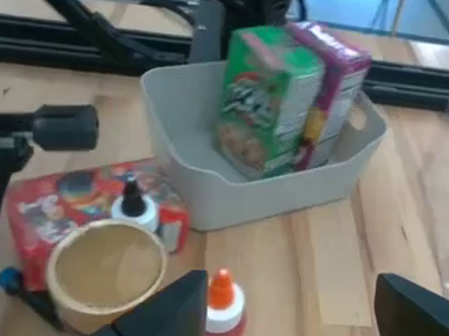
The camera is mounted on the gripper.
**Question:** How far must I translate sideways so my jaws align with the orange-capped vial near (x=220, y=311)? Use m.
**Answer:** left by 0.031 metres

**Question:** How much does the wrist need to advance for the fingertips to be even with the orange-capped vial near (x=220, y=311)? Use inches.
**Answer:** 4.0 inches

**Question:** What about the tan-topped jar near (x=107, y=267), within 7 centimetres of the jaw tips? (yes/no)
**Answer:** no

